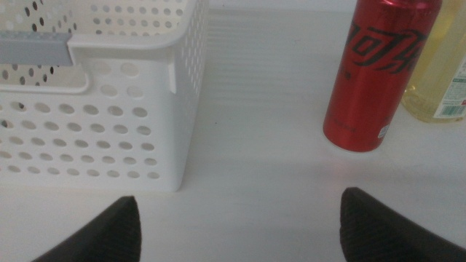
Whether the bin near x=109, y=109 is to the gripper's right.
No
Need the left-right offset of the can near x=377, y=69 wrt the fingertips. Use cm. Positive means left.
-10.3
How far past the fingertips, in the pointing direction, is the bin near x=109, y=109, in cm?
9.8
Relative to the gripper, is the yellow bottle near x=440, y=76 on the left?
No
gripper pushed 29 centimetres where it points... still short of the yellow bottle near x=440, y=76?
No
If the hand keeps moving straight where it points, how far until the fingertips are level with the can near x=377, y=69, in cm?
14.5
